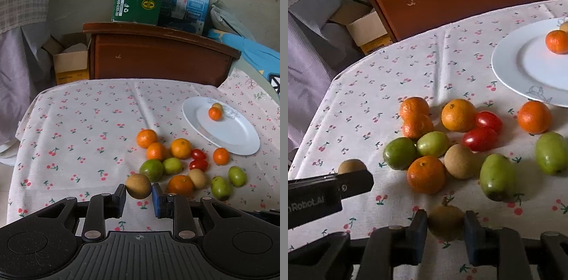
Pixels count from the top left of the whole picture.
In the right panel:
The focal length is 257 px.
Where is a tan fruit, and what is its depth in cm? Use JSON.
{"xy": [460, 161], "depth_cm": 19.9}
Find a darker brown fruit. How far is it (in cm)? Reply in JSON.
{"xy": [446, 222], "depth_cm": 13.4}
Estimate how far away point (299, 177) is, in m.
0.300
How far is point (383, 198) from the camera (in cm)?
22.9
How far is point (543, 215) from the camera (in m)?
0.164
